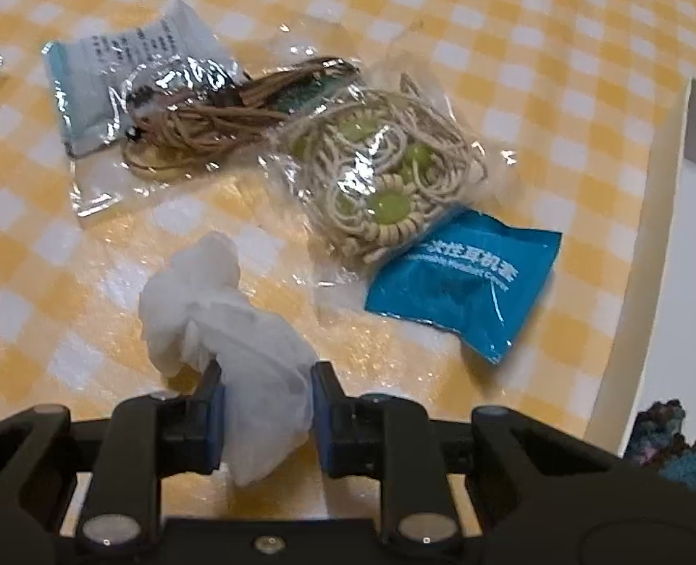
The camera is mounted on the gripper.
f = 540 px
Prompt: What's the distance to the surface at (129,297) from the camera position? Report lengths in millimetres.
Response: About 204 mm.

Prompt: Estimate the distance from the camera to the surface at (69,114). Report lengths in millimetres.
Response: About 221 mm.

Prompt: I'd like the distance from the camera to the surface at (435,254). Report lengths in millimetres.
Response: About 208 mm.

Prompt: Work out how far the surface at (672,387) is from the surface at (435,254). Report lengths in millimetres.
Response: About 124 mm.

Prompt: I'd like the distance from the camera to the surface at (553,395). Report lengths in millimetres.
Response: About 203 mm.

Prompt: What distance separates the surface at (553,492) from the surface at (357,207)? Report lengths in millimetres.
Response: About 153 mm.

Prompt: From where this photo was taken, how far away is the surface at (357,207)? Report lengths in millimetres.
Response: About 206 mm.

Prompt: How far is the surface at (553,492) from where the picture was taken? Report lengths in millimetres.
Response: About 66 mm.

